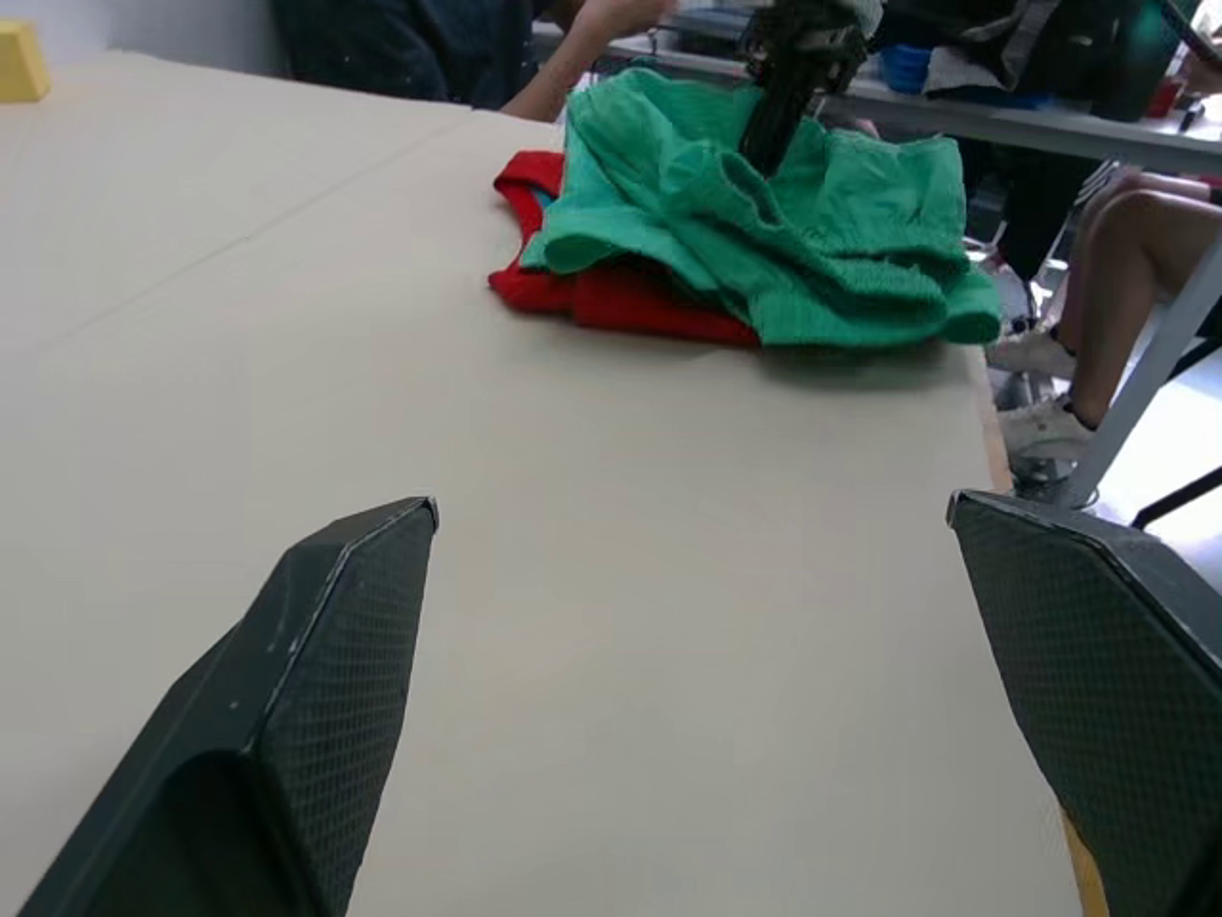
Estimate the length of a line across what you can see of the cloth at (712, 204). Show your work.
Real span ≈ 23.4 cm
Edge pixels: (567, 166), (982, 275)
Span in the image = √((982 - 567)² + (275 - 166)²) = 429 px
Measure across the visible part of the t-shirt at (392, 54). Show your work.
Real span ≈ 31.1 cm
Edge pixels: (289, 54), (533, 54)
Span in the image = 533 - 289 = 244 px
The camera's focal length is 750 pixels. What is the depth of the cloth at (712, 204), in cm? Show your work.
Depth = focal length · real span / span in the image = 750 · 23.4 / 429 = 40.9 cm
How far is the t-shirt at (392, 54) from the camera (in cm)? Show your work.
Depth = focal length · real span / span in the image = 750 · 31.1 / 244 = 95.6 cm
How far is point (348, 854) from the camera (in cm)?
6.8
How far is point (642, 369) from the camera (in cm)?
34.0
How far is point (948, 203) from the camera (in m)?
0.406
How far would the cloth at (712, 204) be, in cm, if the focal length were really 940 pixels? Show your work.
Depth = focal length · real span / span in the image = 940 · 23.4 / 429 = 51.3 cm
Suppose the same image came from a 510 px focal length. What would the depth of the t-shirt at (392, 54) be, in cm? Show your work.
Depth = focal length · real span / span in the image = 510 · 31.1 / 244 = 65.0 cm
